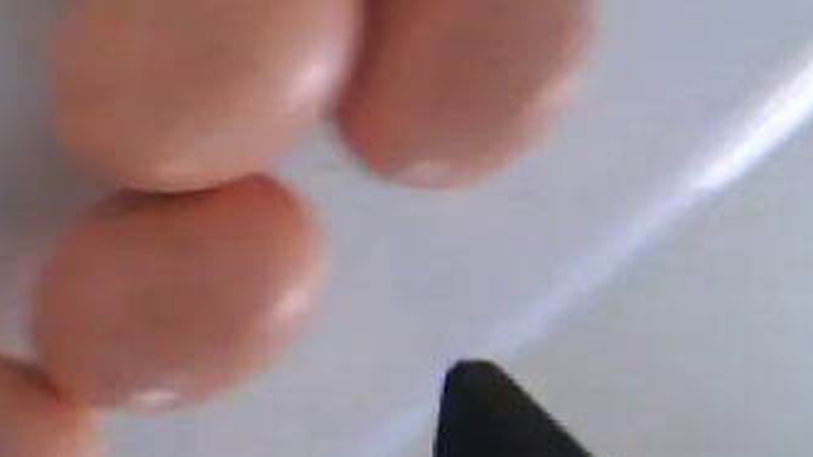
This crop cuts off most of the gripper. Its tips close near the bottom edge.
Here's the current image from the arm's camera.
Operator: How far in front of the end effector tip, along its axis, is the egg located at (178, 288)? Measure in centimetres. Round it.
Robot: About 8 cm
